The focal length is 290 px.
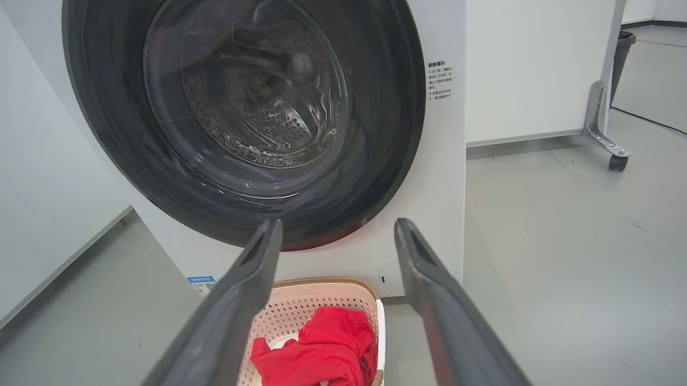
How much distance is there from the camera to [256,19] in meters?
0.382

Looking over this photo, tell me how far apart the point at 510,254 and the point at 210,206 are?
26.49 inches

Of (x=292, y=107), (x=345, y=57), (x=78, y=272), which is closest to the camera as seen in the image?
(x=345, y=57)

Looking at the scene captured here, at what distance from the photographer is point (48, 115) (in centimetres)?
102.7

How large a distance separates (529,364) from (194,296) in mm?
846

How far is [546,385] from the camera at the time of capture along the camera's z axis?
416mm

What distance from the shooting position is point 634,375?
1.305 ft

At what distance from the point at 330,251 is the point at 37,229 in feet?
3.548

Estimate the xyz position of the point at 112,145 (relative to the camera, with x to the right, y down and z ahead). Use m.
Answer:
(-0.363, -0.075, 0.454)

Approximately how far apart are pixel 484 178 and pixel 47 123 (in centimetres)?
156.4

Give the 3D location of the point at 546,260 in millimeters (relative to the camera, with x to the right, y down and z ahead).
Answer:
(469, 155, 634)

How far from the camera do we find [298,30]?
0.378m

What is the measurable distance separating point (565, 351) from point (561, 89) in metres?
0.814

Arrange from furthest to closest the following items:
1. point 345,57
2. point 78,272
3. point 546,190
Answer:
point 78,272
point 546,190
point 345,57

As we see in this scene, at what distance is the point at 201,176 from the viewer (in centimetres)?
49.7

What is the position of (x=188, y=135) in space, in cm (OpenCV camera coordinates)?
(-25.6, -9.4, 48.3)

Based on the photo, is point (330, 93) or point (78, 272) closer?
point (330, 93)

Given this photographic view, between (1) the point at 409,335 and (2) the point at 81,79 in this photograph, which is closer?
(2) the point at 81,79

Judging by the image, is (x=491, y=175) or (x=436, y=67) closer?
(x=436, y=67)

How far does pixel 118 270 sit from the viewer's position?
1.052m

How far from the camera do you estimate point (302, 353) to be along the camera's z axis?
17.49 inches

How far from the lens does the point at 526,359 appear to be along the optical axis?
1.510ft

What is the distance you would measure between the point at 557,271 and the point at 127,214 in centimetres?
177.5
